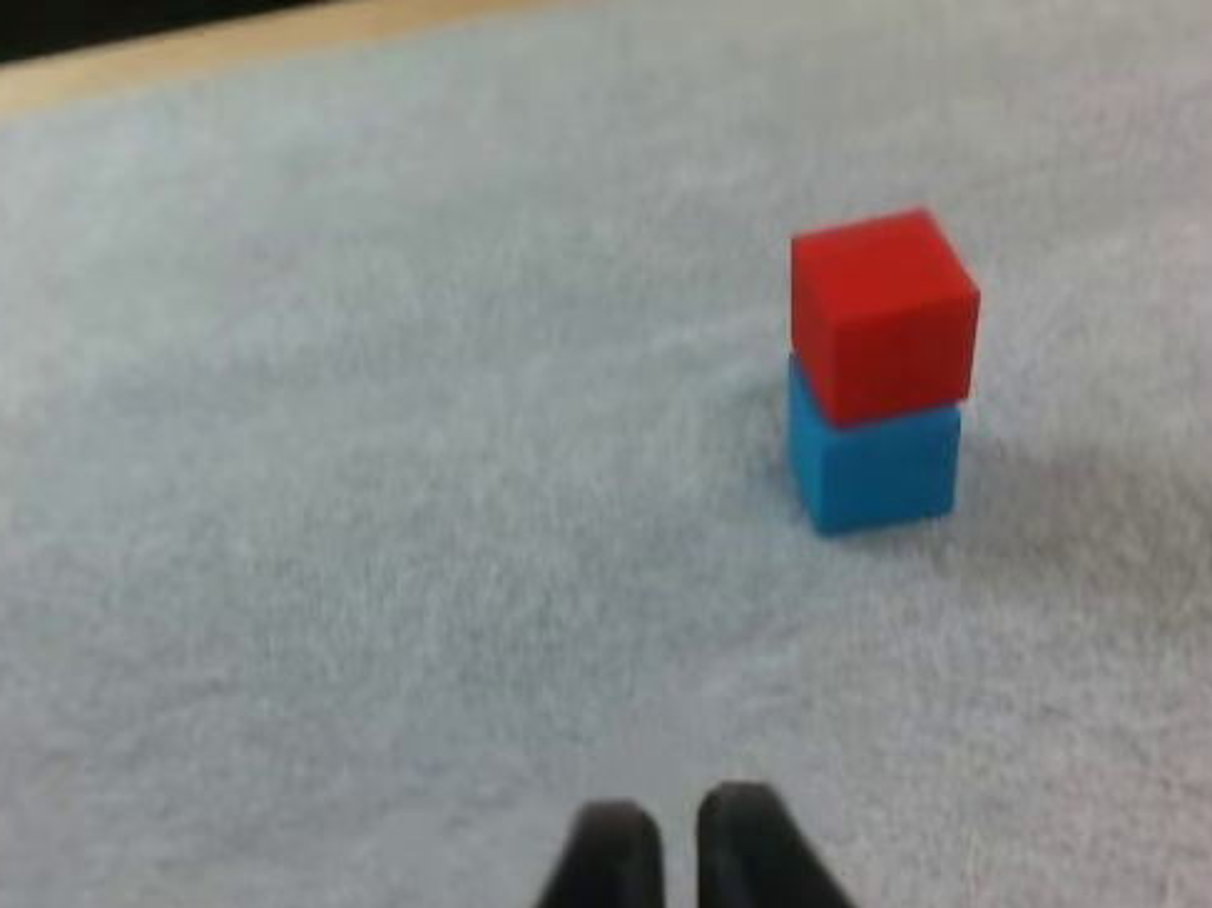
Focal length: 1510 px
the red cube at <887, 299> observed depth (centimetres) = 37.2
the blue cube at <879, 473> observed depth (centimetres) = 39.9
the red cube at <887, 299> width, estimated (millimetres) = 51
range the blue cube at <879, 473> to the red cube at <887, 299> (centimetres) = 5.0
